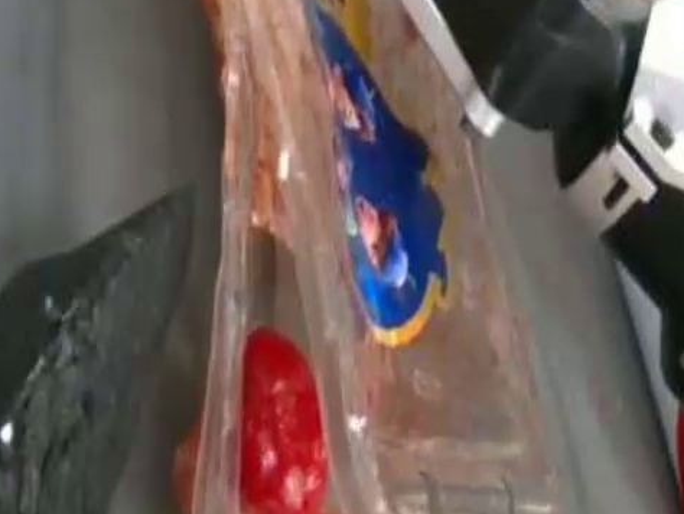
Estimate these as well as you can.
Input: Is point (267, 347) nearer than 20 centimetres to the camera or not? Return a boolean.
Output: true
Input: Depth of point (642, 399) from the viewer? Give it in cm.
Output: That's 37 centimetres.
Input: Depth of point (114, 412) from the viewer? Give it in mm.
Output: Its depth is about 107 millimetres.
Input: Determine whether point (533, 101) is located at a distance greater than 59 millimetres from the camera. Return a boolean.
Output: true
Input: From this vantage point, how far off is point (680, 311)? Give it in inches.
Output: 7 inches, roughly.
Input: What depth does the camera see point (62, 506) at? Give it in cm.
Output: It's 9 centimetres away.
